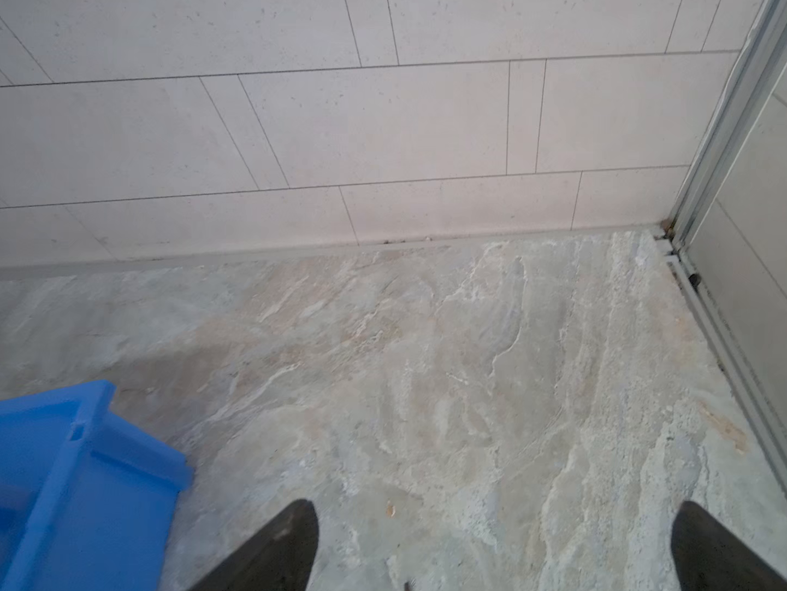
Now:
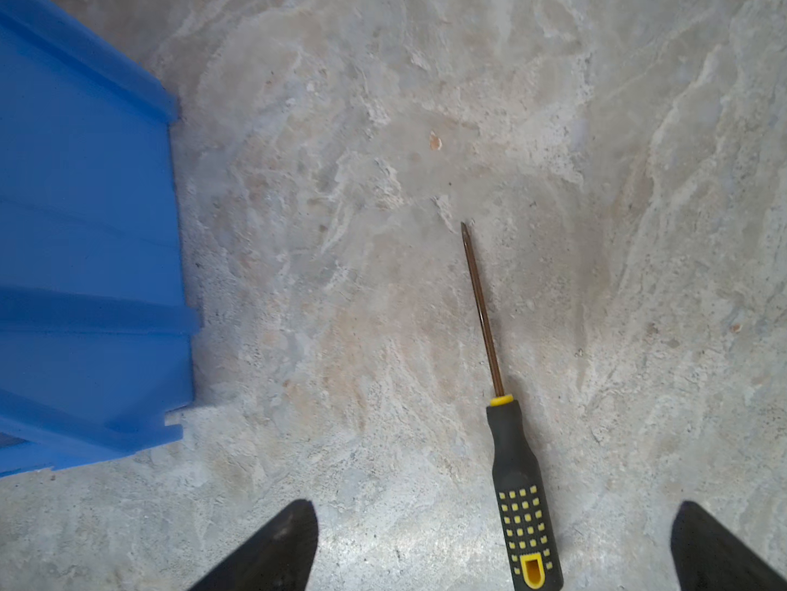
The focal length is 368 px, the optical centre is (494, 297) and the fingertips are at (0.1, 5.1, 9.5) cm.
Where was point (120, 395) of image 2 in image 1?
out of view
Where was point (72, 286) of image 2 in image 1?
out of view
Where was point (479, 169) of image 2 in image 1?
[421, 533]
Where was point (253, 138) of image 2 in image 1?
[248, 503]
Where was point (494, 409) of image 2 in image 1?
out of view
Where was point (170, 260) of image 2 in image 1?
out of view
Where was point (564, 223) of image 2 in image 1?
[484, 581]
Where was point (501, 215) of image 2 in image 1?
[436, 574]
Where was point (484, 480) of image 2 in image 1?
out of view
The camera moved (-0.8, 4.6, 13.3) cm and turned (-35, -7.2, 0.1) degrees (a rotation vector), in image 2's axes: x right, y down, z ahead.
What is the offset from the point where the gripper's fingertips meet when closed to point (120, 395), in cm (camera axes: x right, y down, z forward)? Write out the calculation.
Match in image 1: out of view, so can't triangulate
Estimated depth ≈ 18.7 cm
Right of the camera ≈ -19.1 cm
Down from the camera ≈ 4.6 cm
Offset = (right, down, depth) − fingertips = (-19.1, 4.6, 18.7) − (0.1, 5.1, 9.5) = (-19.2, -0.5, 9.2) cm
Between the fingers? no
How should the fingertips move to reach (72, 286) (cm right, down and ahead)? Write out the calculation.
Match in image 1: out of view, so can't triangulate
Estimated depth ≈ 17.4 cm
Right of the camera = (x − centre x) × depth / focal length = (72 − 494) × 17.4 / 368 = -20.0 cm
Down from the camera = (y − centre y) × depth / focal length = (286 − 297) × 17.4 / 368 = -0.5 cm
Offset = (right, down, depth) − fingertips = (-20.0, -0.5, 17.4) − (0.1, 5.1, 9.5) = (-20.1, -5.6, 7.9) cm
Between the fingers? no
